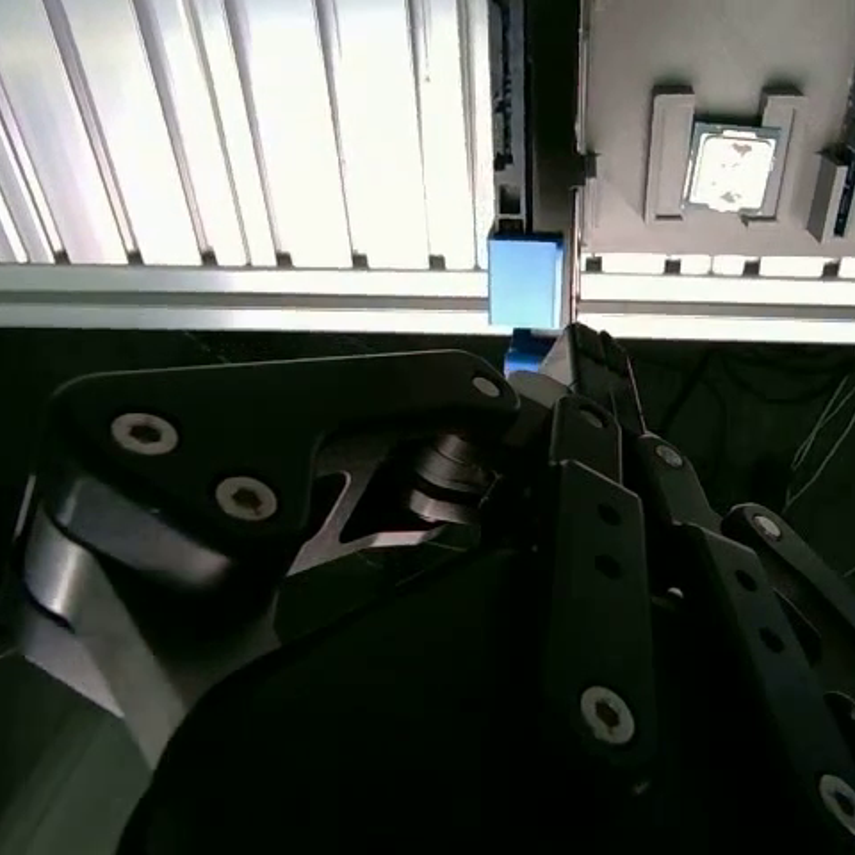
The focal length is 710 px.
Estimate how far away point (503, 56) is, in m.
0.167
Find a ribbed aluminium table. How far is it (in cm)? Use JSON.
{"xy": [234, 143], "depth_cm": 32.9}
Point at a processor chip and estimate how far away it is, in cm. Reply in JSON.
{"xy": [732, 171], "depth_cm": 30.9}
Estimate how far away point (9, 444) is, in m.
1.477
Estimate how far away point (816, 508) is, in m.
1.499
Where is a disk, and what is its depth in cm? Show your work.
Pixel: (524, 284)
Edge pixels: (526, 236), (526, 328)
Size in pixels = 328 - 236 = 92 px
Actual size ~ 2.6 cm
Distance = focal length * actual size / size in pixels = 710 * 2.6 / 92 = 20.1 cm
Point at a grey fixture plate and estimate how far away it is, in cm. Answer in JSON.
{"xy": [626, 73], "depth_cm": 30.0}
